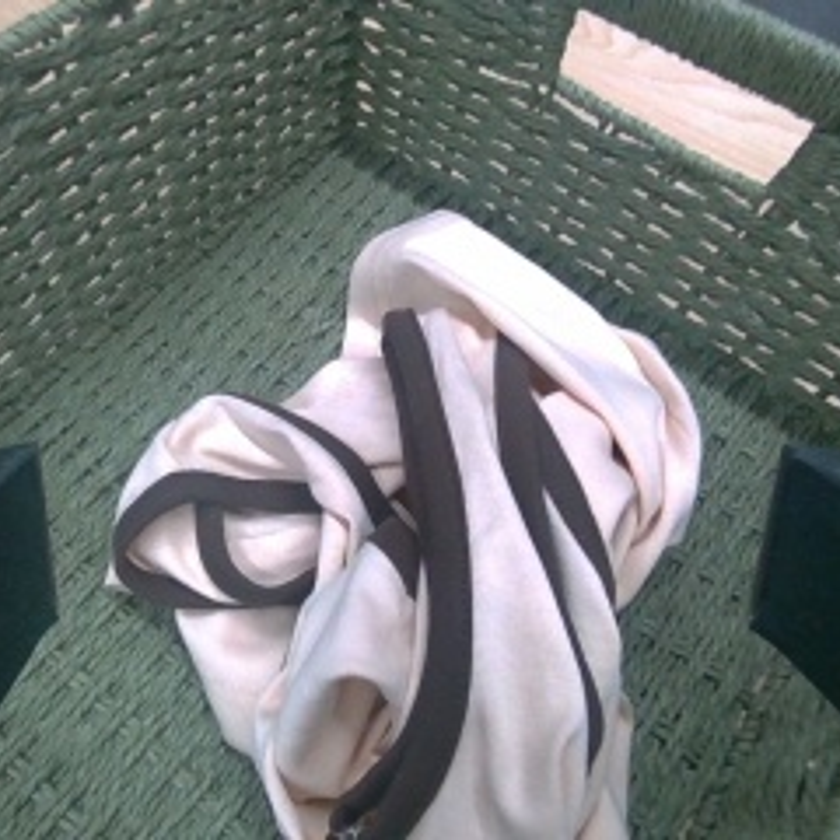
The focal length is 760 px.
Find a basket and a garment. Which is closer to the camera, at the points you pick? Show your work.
Basket: at (43, 253), depth: about 23.5 cm
Garment: at (393, 533), depth: about 18.6 cm
Depths: 18.6 < 23.5
Answer: garment
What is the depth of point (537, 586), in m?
0.163
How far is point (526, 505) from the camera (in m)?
0.181
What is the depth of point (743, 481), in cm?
26.0
